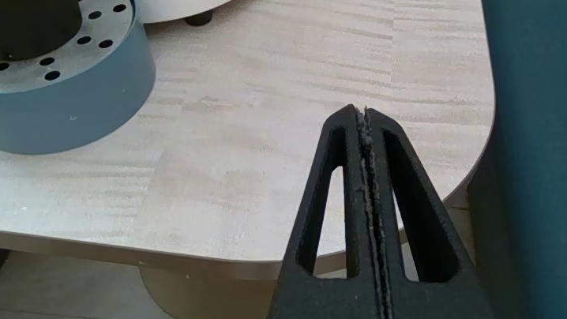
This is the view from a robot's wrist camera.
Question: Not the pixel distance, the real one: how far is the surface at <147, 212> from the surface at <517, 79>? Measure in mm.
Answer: 676

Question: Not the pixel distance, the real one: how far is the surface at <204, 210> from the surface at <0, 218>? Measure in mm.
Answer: 109

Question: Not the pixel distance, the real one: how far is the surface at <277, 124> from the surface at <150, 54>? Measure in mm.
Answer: 100

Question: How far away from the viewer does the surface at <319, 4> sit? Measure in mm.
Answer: 396

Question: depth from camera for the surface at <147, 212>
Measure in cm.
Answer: 28.2

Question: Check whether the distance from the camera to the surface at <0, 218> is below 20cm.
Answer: No

